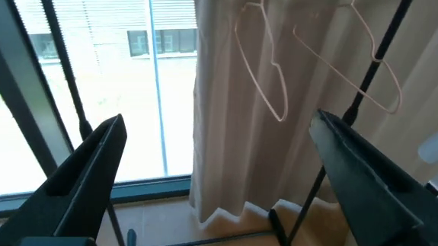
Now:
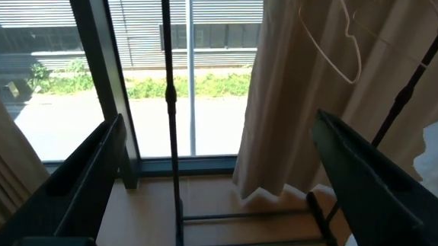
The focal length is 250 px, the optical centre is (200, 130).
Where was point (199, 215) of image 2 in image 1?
[155, 245]
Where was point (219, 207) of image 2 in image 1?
[177, 234]
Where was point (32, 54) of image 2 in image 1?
out of view
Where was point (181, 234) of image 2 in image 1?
out of view
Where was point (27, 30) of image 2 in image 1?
out of view
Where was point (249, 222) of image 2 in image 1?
out of view
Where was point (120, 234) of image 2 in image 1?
out of view
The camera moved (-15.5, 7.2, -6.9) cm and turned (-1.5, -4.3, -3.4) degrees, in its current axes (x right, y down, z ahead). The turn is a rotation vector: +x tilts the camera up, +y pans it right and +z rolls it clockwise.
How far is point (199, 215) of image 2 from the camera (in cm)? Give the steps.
In image 1: (155, 245)
Lens distortion: small
With the camera's turn undone = (155, 245) rotated by (1.5, 4.3, 3.4) degrees = (168, 234)
Disparity in x = 168 - 199 = -31 px
Pixels from centre = 168 - 200 = -32 px
Depth = (focal length * move right - pixels from centre * move ahead) / disparity = (250 * (-15.5) - (-32) * (-6.9)) / (-31) = (-3875 - 220.8) / (-31) = -4095.8 / (-31) = 132.1 cm
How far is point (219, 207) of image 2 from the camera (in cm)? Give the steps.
In image 1: (177, 234)
Lens distortion: small
With the camera's turn undone = (177, 234) rotated by (1.5, 4.3, 3.4) degrees = (190, 225)
Disparity in x = 190 - 219 = -29 px
Pixels from centre = 190 - 200 = -10 px
Depth = (focal length * move right - pixels from centre * move ahead) / disparity = (250 * (-15.5) - (-10) * (-6.9)) / (-29) = (-3875 - 69) / (-29) = -3944 / (-29) = 136.0 cm
